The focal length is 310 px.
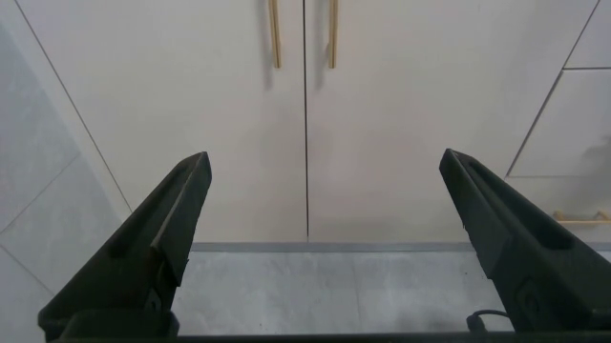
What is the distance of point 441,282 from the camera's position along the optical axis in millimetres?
803

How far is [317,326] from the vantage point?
0.725 meters

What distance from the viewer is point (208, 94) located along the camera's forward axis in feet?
1.716

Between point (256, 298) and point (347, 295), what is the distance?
226mm

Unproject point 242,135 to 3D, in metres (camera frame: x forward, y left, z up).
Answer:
(0.575, 0.113, 0.073)

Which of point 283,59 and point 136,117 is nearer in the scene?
point 283,59

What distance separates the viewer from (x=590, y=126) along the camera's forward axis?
0.554 meters

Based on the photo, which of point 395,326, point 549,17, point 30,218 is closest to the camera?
point 549,17

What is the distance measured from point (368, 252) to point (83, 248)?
2.196 feet

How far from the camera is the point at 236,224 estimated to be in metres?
0.732

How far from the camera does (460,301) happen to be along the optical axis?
2.508 feet

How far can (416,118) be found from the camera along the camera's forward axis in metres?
0.546

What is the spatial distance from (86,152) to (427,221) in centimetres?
73.1

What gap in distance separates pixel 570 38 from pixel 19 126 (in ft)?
2.769

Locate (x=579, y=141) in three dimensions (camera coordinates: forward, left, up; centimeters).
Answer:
(57.5, -51.3, 6.3)

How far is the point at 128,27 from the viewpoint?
0.455 metres

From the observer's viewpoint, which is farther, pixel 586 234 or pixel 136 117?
pixel 586 234

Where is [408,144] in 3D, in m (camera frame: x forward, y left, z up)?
(0.581, -0.194, 0.058)

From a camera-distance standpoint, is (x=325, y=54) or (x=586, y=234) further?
(x=586, y=234)

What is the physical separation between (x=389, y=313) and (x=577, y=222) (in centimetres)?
47.0

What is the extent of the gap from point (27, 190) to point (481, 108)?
0.759 metres

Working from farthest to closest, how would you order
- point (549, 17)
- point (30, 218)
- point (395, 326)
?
point (395, 326) → point (30, 218) → point (549, 17)

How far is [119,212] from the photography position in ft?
2.314
